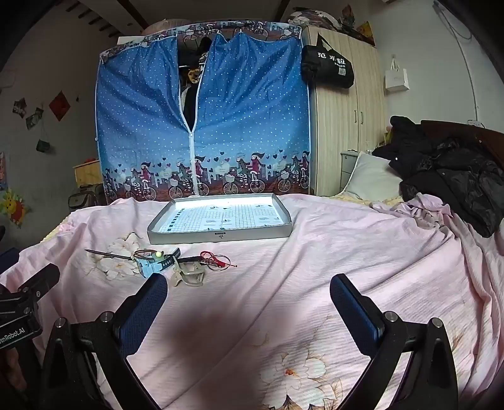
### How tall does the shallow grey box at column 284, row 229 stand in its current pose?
Its top is 1.1 inches up.

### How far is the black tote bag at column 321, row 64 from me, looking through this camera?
About 34.1 inches from the camera.

